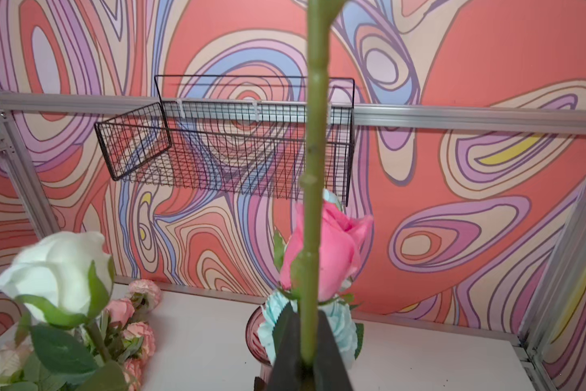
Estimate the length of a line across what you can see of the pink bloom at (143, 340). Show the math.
True size ~ 7.1 cm
Edge pixels: (131, 324), (153, 353)
Apparent size = sqrt((153 - 131)**2 + (353 - 324)**2) = 36 px
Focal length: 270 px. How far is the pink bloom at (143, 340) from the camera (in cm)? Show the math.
Depth = focal length * true size / apparent size = 270 * 7.1 / 36 = 53.2 cm
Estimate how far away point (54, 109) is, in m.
0.57
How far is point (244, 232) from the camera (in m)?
0.66
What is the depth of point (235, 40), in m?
0.50
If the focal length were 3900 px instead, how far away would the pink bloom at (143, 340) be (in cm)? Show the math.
Depth = focal length * true size / apparent size = 3900 * 7.1 / 36 = 769.2 cm
